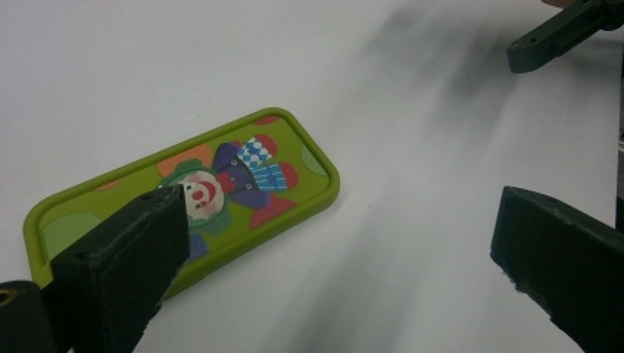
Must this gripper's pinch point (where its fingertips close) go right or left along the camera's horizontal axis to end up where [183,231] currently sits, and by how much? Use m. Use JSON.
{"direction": "left", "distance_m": 0.044}

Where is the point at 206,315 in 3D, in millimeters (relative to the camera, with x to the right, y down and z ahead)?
(-49, 65, 148)

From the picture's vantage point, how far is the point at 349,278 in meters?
0.162

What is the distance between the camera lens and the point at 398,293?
16.0 centimetres

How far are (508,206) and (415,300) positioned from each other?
0.092 m

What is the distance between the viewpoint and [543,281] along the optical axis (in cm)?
7.4

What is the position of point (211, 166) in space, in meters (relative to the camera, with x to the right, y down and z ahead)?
(-0.057, -0.005, 0.179)

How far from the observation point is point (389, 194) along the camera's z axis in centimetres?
19.1

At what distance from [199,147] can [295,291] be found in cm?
9.8

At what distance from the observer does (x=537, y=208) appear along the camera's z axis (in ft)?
0.245

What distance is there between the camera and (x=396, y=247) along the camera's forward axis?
173 mm

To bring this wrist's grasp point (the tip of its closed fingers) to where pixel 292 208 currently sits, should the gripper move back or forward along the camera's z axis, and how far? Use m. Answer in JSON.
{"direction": "forward", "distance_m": 0.055}

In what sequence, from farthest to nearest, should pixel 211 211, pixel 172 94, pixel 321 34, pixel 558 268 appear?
pixel 321 34, pixel 172 94, pixel 211 211, pixel 558 268

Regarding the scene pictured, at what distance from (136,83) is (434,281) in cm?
23.5

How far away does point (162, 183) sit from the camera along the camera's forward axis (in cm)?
17.2

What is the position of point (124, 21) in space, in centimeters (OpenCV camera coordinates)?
(-15.9, -13.2, 26.8)

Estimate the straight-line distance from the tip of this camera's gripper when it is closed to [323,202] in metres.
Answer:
0.062

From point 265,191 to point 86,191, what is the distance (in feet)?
0.308

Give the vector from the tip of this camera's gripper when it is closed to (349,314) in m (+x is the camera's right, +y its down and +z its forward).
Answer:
(0.008, 0.058, 0.039)

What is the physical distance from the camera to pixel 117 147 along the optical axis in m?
0.197

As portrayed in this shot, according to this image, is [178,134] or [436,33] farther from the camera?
[436,33]

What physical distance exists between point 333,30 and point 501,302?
0.240 meters

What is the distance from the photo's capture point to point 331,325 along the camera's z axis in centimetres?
15.0

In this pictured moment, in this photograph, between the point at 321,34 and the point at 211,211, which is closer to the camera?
the point at 211,211

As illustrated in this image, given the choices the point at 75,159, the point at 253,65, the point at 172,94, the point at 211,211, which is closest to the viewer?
the point at 211,211

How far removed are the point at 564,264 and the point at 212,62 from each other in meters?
0.246

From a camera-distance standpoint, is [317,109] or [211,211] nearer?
[211,211]
